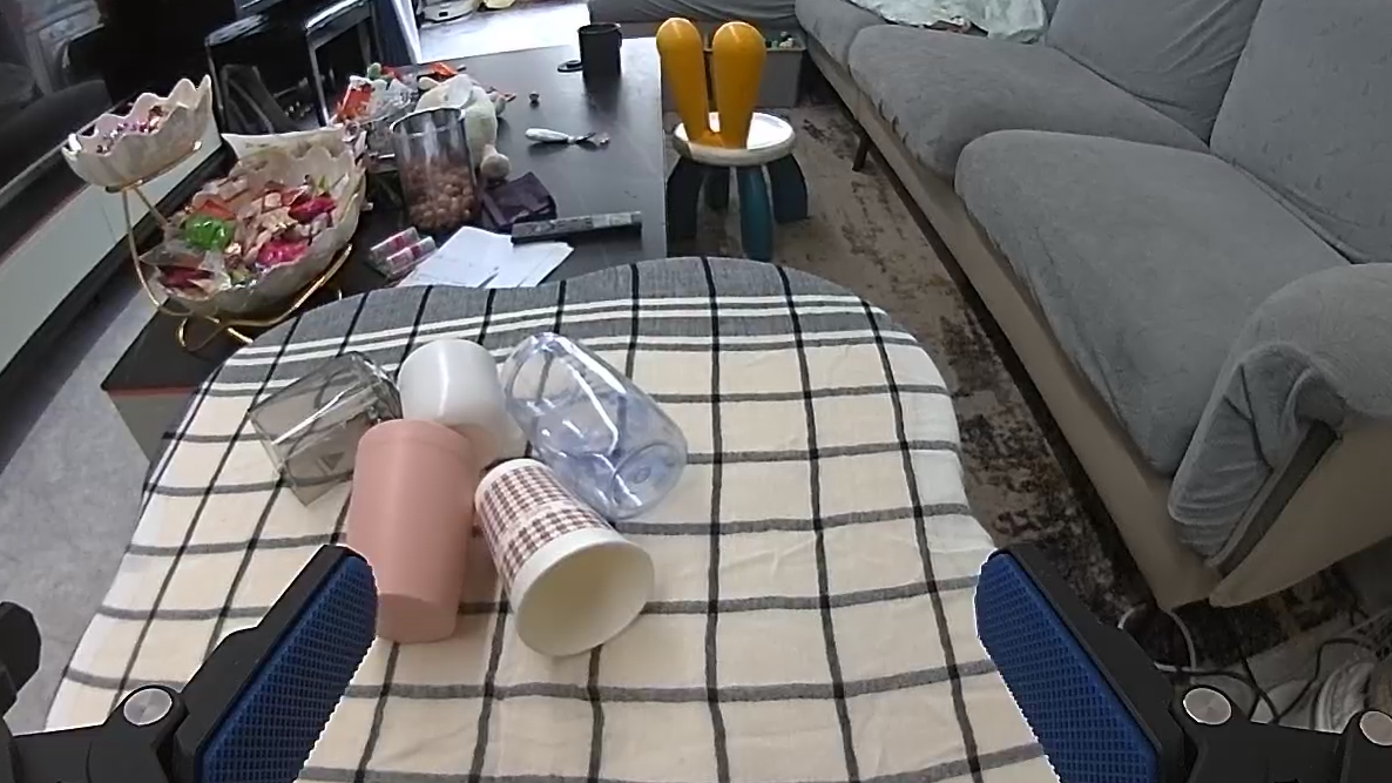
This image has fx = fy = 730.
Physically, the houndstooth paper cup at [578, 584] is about 10.1 centimeters in length.
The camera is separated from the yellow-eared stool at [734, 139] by 142.4 centimeters.
